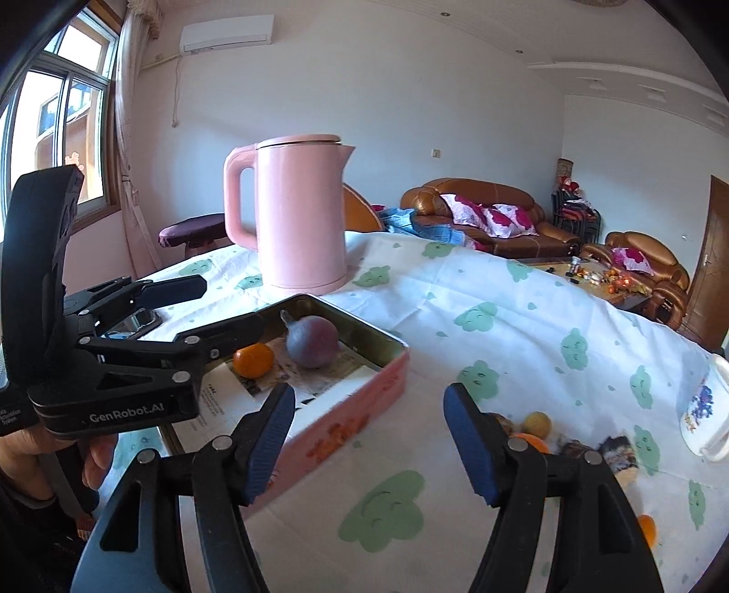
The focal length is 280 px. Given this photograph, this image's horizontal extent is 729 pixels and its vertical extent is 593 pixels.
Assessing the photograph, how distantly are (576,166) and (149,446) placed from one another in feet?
16.208

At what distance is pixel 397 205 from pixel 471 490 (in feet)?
9.114

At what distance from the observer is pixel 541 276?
34.6 cm

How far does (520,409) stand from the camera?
0.724 ft

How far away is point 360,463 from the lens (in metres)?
0.181

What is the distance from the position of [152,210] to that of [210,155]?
0.692 m

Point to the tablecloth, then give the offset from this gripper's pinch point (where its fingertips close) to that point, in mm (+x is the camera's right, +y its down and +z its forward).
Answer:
[524, 329], offset (203, -17, 195)

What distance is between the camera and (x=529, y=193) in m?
3.172

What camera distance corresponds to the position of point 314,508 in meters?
0.147

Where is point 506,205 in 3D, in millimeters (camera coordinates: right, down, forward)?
(1529, -1200, 2655)

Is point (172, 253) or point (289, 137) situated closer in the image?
point (289, 137)

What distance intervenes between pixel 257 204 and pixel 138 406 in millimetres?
351

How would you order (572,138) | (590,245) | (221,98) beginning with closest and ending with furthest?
(221,98) → (590,245) → (572,138)

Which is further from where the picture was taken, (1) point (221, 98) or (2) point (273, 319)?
(1) point (221, 98)

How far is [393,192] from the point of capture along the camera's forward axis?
2.570m

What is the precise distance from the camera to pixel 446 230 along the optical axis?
5.085ft

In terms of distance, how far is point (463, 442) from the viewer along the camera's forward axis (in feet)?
0.278

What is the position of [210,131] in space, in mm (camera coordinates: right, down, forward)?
(-1299, -1509, 1676)
